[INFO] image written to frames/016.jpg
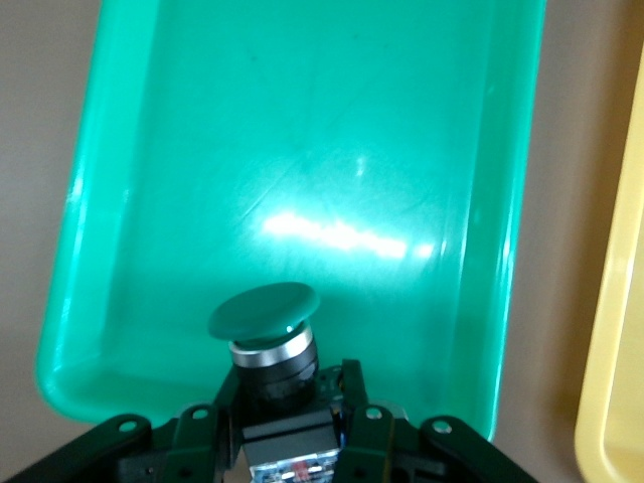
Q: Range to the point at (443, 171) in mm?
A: 239 mm.
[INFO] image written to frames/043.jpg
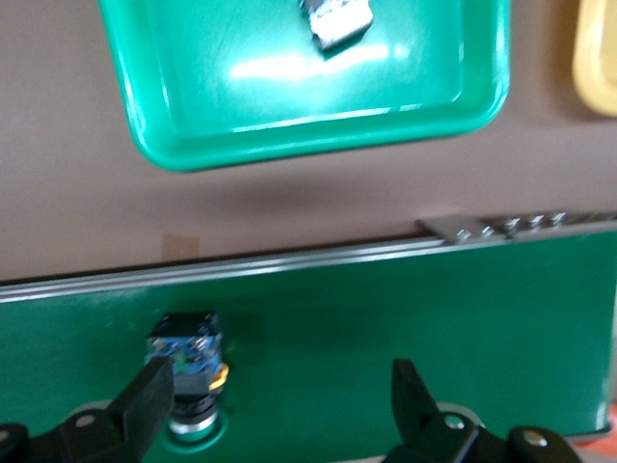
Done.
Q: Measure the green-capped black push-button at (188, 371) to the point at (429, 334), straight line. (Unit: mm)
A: 149 mm.
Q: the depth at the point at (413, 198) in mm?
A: 288 mm.
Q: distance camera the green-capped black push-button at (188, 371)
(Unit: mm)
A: 210 mm.
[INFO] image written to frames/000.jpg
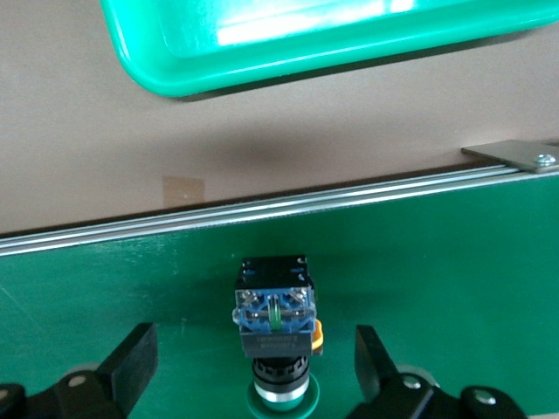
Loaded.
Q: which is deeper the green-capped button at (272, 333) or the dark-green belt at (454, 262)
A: The dark-green belt.
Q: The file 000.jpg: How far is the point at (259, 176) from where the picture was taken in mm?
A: 229 mm.
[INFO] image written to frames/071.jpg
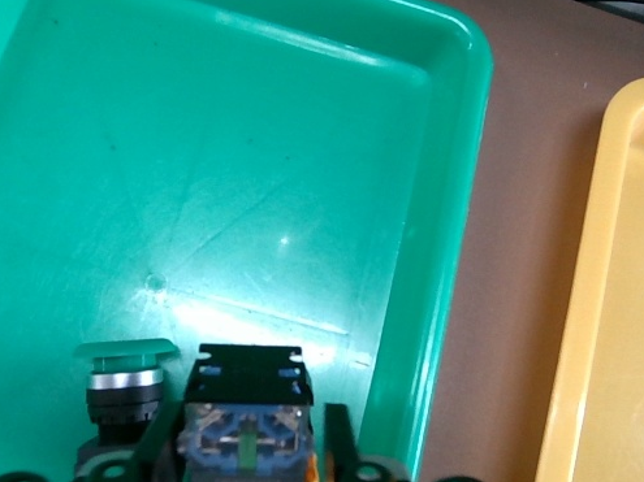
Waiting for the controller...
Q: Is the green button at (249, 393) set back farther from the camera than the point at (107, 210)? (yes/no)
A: No.
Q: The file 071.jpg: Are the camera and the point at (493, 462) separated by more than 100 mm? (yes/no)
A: Yes.
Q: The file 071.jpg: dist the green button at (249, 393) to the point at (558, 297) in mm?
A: 179 mm.
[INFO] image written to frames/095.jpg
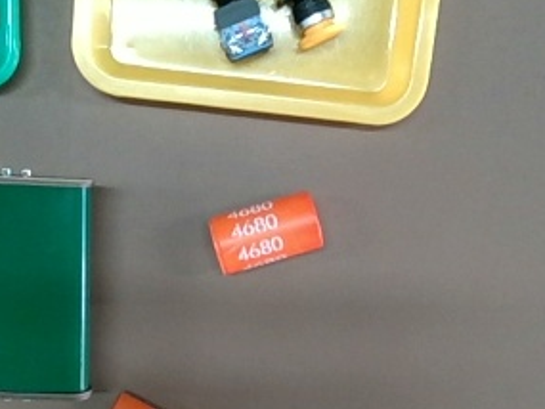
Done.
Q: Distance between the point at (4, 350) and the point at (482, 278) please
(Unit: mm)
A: 380 mm.
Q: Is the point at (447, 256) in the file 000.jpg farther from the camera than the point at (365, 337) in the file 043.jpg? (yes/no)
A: No.
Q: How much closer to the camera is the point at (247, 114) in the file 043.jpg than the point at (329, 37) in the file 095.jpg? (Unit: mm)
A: 309 mm.
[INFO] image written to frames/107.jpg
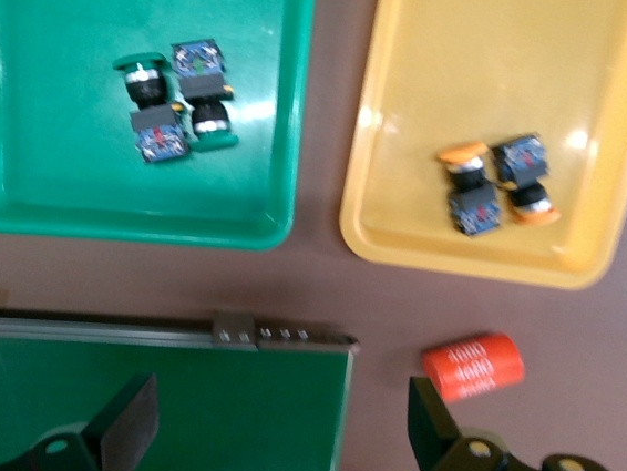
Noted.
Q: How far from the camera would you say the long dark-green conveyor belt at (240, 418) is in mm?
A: 335 mm.
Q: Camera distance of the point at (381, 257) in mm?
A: 372 mm.
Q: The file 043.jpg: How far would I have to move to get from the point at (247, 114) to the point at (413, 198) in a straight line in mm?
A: 139 mm.
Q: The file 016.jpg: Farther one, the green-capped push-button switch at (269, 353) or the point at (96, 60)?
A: The point at (96, 60).
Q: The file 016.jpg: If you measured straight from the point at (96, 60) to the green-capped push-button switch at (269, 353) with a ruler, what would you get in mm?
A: 204 mm.
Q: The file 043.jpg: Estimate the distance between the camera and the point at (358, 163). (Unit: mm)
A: 280 mm.
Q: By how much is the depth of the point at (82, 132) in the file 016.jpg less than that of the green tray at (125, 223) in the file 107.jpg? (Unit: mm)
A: 131 mm.
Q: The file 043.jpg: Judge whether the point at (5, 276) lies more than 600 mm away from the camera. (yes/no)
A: No.
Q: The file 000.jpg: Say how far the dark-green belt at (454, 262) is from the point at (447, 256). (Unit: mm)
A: 5 mm.
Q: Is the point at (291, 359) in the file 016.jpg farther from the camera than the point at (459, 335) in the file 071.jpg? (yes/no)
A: No.
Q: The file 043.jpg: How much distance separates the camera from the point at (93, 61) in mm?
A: 259 mm.
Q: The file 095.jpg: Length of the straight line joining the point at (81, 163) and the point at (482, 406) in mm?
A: 391 mm.
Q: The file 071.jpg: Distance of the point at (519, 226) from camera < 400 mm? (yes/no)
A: Yes.
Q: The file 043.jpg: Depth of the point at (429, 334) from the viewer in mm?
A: 239 mm.
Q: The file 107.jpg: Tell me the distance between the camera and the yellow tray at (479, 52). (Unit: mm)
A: 374 mm.
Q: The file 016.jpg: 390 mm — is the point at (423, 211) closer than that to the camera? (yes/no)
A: Yes.
